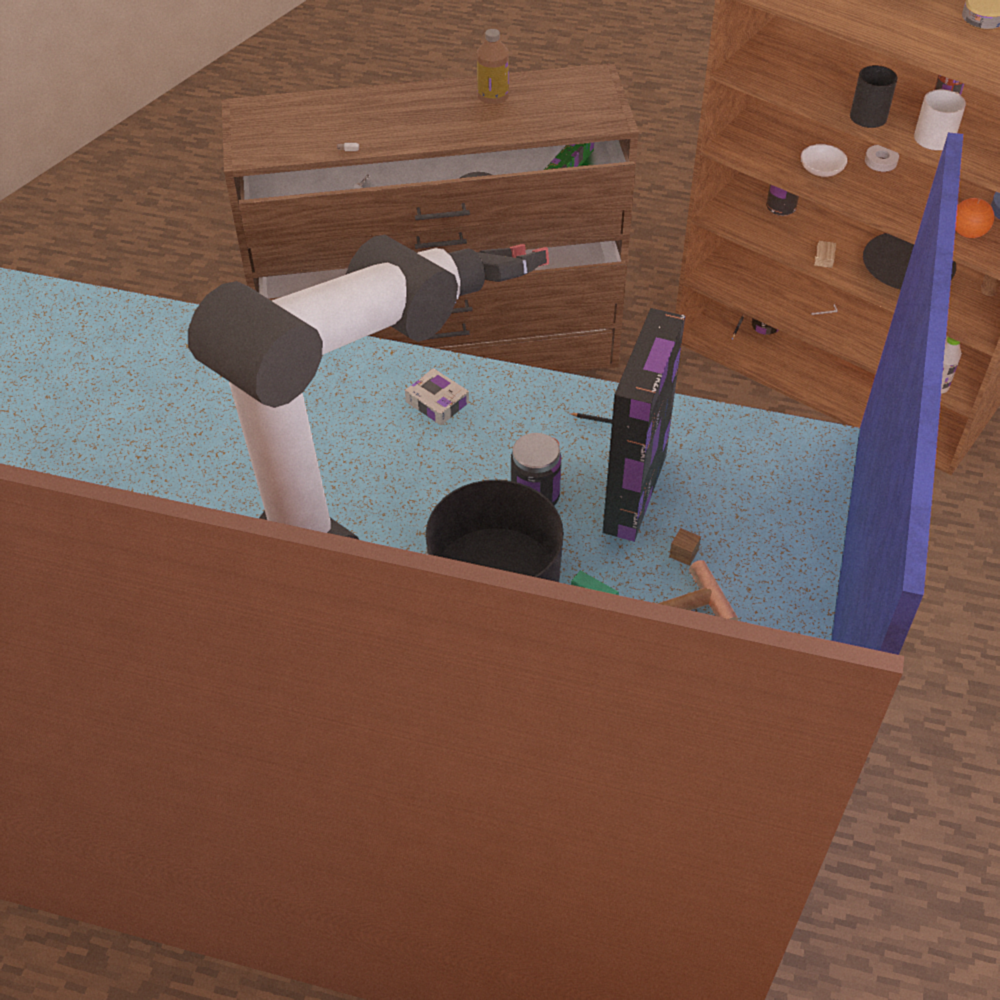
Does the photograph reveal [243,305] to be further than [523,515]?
No

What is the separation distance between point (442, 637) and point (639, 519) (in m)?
0.68

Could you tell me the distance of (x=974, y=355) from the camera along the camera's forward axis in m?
3.21

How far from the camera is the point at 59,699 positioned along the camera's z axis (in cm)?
182.5

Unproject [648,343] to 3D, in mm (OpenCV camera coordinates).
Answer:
(211, -222, 1910)

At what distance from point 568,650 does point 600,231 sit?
6.196 ft

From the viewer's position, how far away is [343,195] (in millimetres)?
2836

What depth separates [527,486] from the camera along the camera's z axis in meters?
2.00

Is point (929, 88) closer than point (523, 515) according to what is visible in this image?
No

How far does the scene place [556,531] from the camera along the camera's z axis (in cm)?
199.2

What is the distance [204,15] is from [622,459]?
9.723ft

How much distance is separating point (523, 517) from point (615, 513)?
14.0 centimetres

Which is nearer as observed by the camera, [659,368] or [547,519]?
[659,368]

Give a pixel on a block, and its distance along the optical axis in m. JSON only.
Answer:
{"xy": [685, 546], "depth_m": 2.027}

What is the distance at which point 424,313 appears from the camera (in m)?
1.82

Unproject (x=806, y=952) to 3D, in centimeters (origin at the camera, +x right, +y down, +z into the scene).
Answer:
(57.2, 84.5, 251.5)

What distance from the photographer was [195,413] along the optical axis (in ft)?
7.39

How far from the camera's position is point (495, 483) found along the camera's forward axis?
2011 mm
